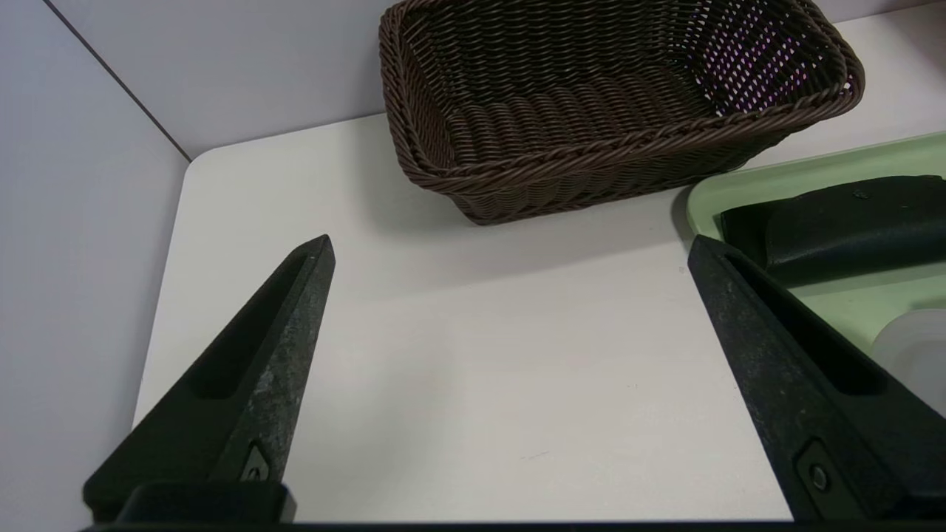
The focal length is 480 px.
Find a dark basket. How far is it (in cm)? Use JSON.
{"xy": [613, 95], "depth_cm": 43.2}
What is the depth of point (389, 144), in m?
0.450
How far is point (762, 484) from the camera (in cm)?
27.3
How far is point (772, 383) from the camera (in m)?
0.087
